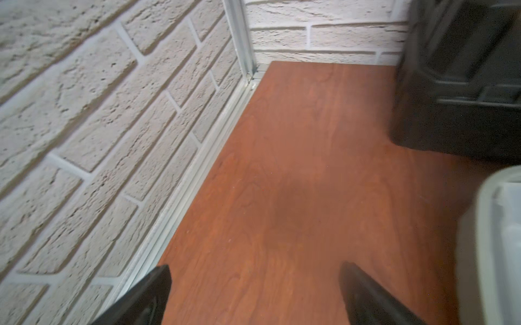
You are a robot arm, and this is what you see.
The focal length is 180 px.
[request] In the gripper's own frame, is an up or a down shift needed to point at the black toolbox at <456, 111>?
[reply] Up
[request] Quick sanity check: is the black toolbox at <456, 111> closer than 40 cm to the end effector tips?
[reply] Yes
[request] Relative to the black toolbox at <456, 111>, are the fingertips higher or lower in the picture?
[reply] Lower
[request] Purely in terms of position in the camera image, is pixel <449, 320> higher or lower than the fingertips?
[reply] Lower
